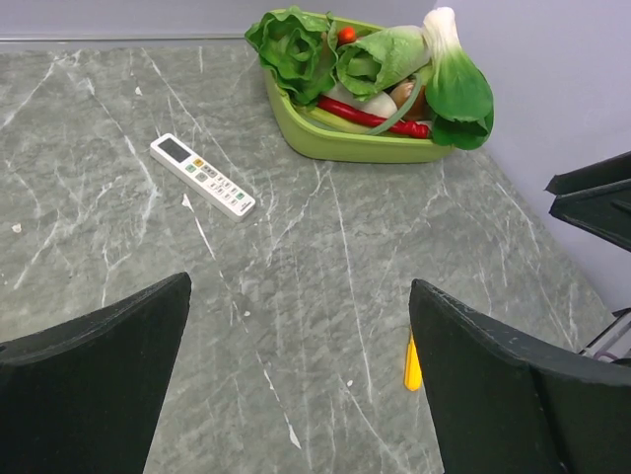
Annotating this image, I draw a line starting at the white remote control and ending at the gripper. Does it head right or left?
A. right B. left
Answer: A. right
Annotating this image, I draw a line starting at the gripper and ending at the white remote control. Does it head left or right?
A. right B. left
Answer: B. left
